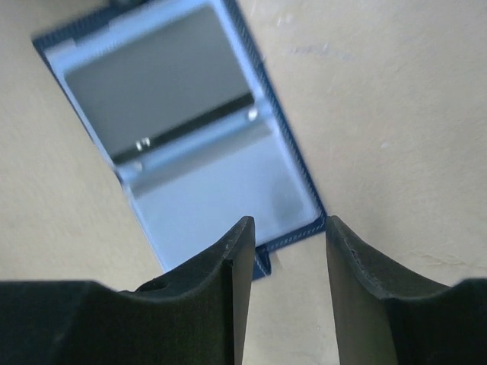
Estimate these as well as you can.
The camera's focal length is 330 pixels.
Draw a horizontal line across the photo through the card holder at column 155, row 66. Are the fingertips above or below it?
The fingertips appear below the card holder at column 155, row 66 in the photo.
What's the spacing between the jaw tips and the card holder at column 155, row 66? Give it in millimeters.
From the end effector fingertips to the card holder at column 155, row 66 it is 112 mm.
